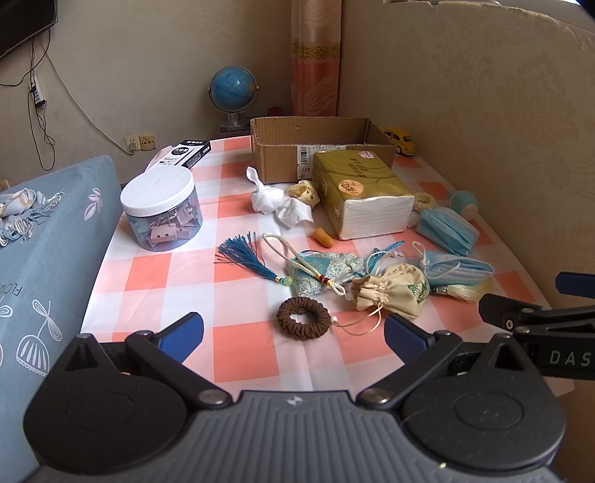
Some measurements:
sensor-to-orange earplug seen at (319, 235) distance:
0.327 meters
the brown scrunchie seen at (300, 305) real width:
0.048 meters
greater camera distance (the brown scrunchie seen at (300, 305), the tissue pack seen at (364, 200)):
the tissue pack
the white cloth seen at (290, 210) camera distance:
0.345 meters
